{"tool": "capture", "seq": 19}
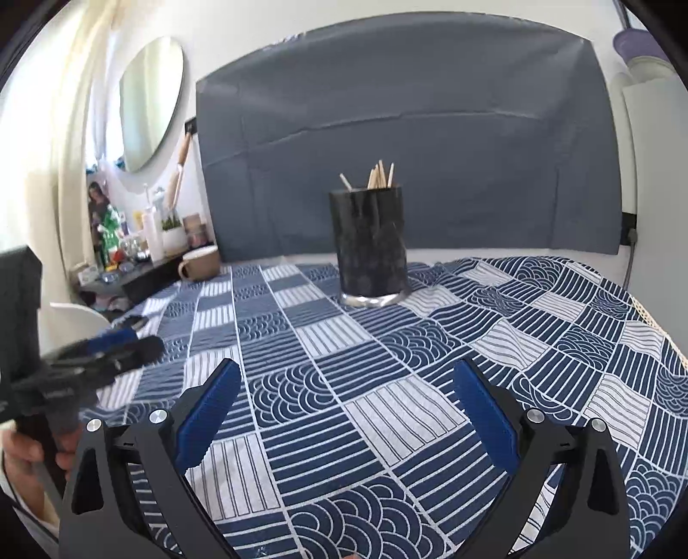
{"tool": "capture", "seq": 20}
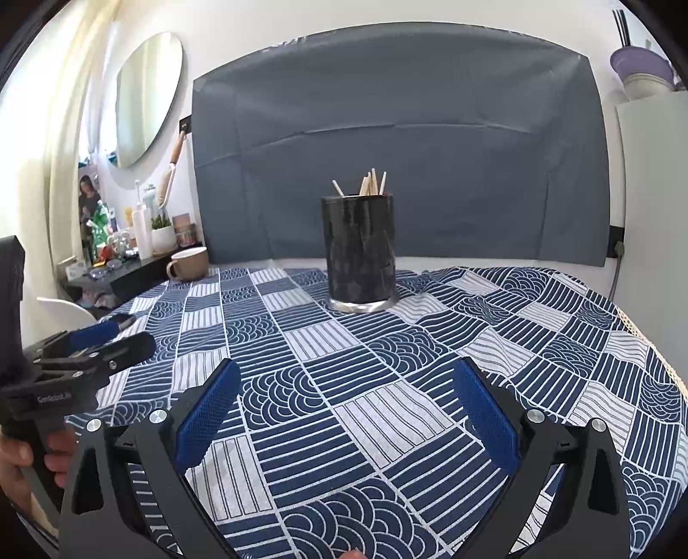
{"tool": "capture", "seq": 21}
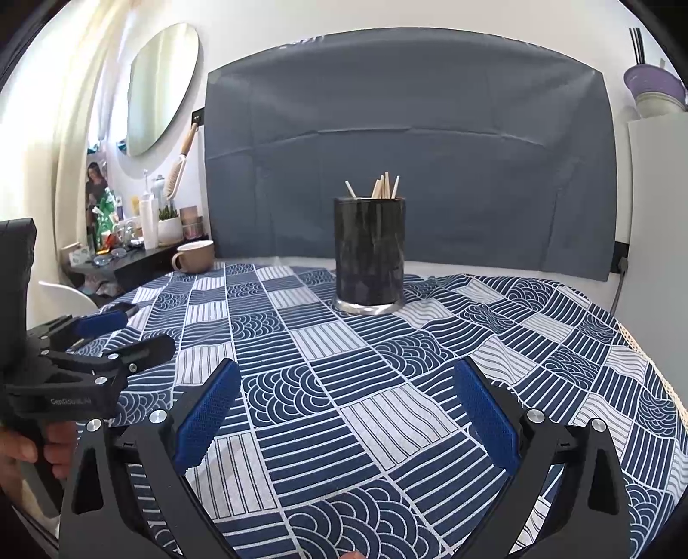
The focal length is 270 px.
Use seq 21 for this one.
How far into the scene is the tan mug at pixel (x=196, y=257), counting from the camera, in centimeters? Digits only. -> 57.0
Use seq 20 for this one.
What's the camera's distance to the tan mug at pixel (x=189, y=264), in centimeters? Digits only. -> 56.6
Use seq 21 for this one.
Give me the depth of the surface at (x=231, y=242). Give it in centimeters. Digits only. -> 72.7
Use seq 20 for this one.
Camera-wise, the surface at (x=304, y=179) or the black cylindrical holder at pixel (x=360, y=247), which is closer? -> black cylindrical holder at pixel (x=360, y=247)
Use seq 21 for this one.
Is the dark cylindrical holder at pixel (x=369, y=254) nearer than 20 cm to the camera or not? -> no
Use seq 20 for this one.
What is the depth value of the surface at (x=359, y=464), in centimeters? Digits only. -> 15.6
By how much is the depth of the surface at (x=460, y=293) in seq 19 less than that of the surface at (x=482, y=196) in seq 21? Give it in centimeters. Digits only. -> 14.0
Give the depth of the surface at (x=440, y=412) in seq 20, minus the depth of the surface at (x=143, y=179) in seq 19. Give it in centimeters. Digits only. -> -56.4
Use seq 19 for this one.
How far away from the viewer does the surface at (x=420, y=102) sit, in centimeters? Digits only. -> 45.7
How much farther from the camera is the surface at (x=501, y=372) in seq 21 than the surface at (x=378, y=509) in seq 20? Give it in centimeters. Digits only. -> 11.4
